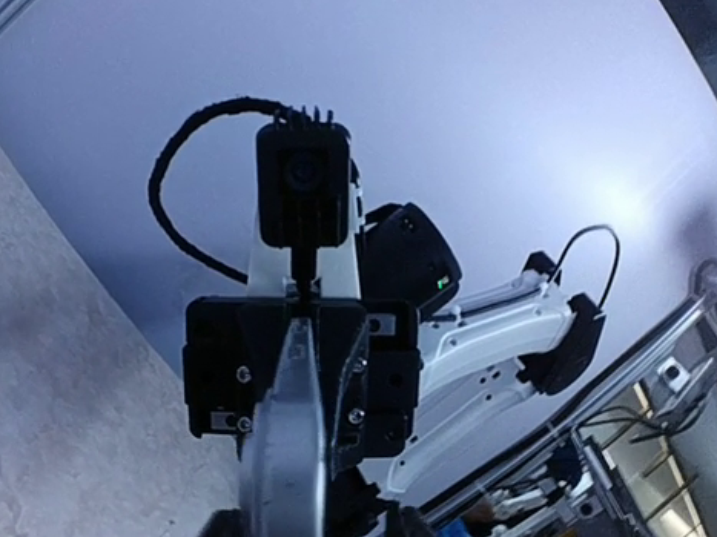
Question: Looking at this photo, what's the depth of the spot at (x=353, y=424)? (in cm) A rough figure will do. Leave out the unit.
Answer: 22

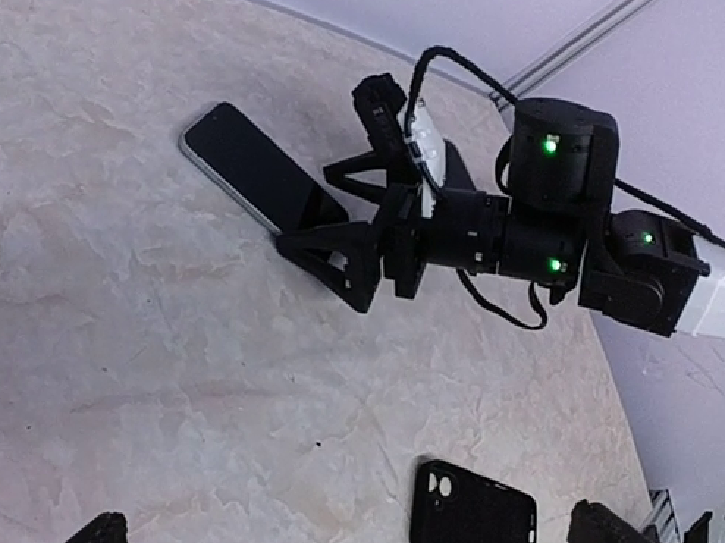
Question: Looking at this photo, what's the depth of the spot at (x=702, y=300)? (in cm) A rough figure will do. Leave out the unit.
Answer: 29

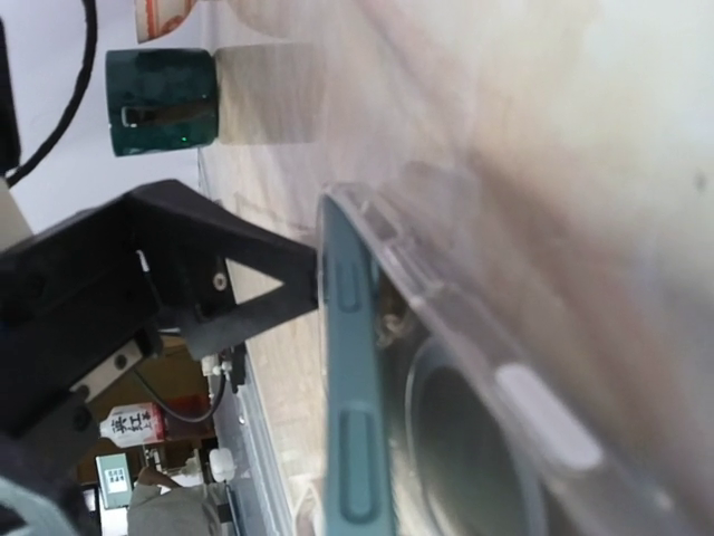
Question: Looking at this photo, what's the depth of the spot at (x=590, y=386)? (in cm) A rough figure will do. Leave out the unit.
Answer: 8

